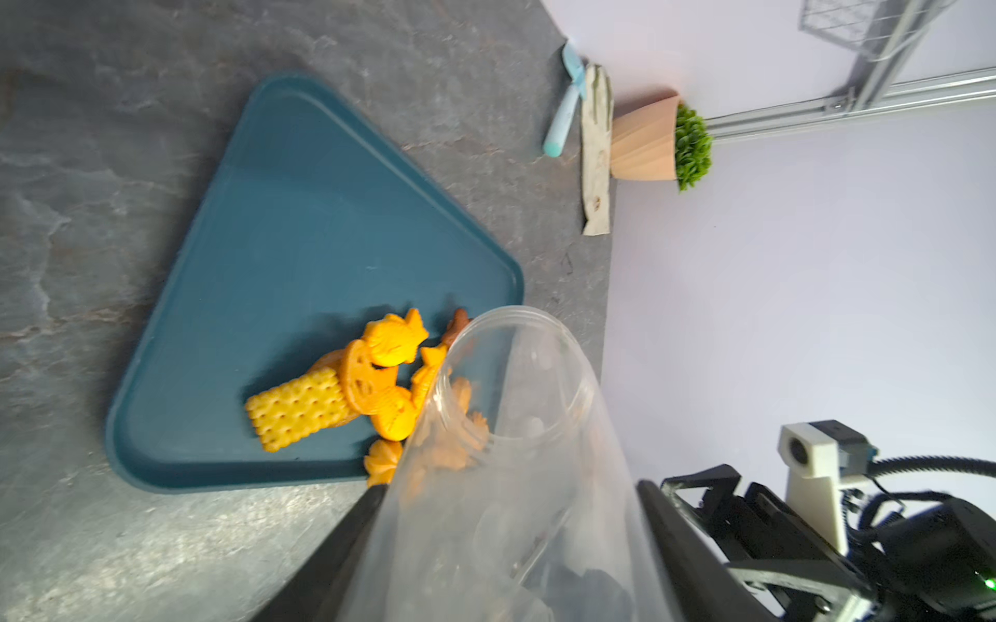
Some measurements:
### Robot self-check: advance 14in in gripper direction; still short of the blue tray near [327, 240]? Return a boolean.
False

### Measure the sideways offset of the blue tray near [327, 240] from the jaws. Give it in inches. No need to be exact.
4in left

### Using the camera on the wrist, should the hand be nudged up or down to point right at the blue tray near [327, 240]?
Up

